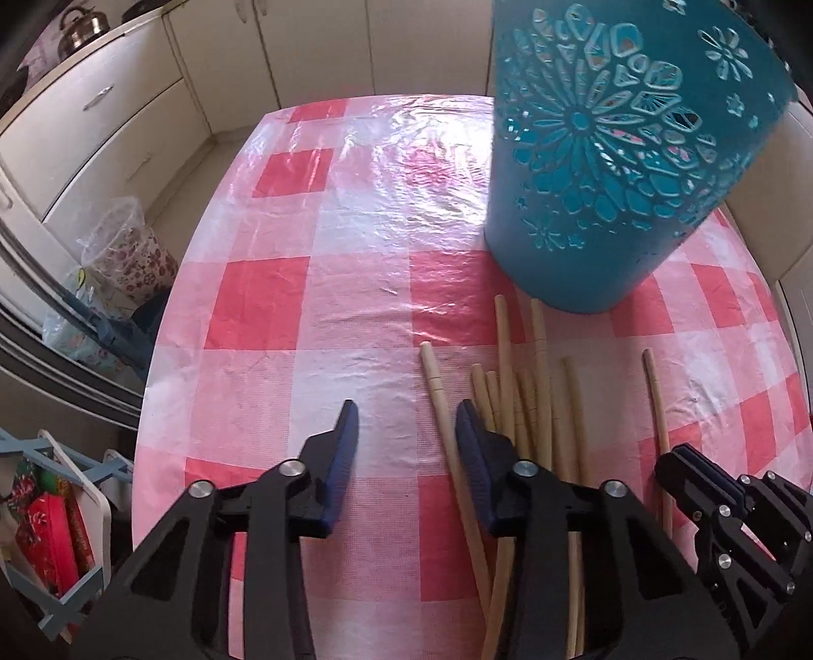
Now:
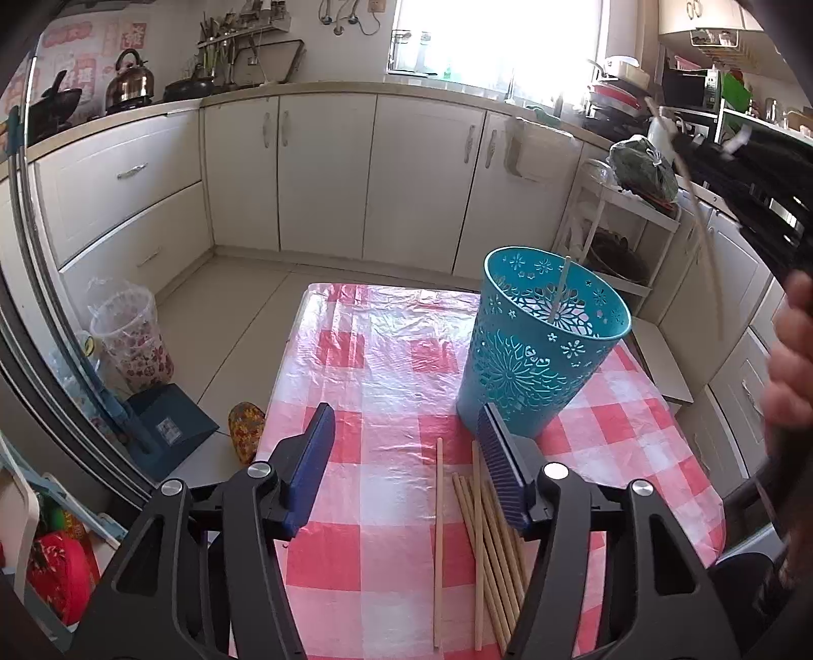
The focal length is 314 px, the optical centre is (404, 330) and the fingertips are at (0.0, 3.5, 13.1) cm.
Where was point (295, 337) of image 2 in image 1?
[233, 171]
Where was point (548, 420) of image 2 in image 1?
[657, 261]
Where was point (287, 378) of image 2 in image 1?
[208, 227]
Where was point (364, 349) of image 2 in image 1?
[329, 166]
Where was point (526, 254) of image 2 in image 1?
out of view
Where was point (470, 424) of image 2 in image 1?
[510, 264]
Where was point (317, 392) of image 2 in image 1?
[246, 237]
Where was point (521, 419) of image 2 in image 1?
[609, 247]
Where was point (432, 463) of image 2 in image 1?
[430, 344]
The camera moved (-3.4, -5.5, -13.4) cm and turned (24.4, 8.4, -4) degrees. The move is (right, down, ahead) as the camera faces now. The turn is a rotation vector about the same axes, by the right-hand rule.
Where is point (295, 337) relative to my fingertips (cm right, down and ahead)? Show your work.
In image 1: (233, 171)
Lens distortion: too large to triangulate
Depth ~ 34.5 cm
Right of the camera ~ -12.4 cm
Down from the camera ~ 0.8 cm
Offset = (right, down, depth) - fingertips = (-12.4, 0.8, 34.5) - (0.0, 3.5, 13.1) = (-12.4, -2.7, 21.4) cm
Is that point where the fingertips would close? no
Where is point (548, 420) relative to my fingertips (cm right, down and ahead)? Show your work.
In image 1: (657, 261)
Lens distortion: too large to triangulate
Depth ~ 25.0 cm
Right of the camera ~ 12.8 cm
Down from the camera ~ 8.1 cm
Offset = (right, down, depth) - fingertips = (12.8, 8.1, 25.0) - (0.0, 3.5, 13.1) = (12.8, 4.6, 11.9) cm
Is that point where the fingertips would close? no
